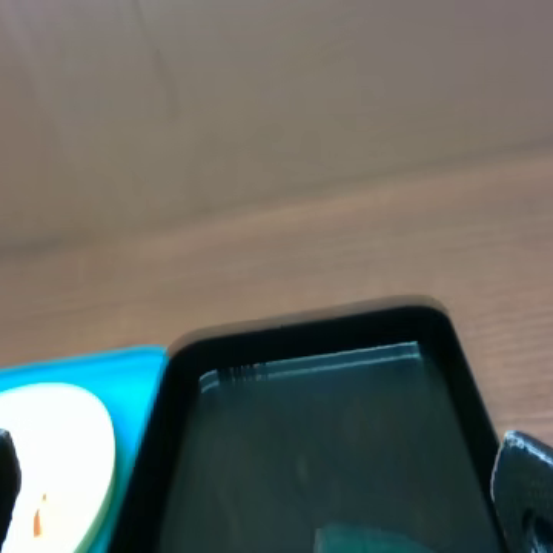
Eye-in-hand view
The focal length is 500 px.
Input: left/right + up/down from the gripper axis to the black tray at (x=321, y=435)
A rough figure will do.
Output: 4 centimeters to the right; 14 centimeters down
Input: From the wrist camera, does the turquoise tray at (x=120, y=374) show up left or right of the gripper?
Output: left
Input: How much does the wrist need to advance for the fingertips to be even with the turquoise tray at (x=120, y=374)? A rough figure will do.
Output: about 27 centimeters
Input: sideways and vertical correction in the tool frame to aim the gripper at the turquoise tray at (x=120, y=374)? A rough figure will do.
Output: 11 centimeters to the left; 17 centimeters down
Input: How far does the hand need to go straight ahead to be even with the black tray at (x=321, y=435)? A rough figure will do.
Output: about 16 centimeters
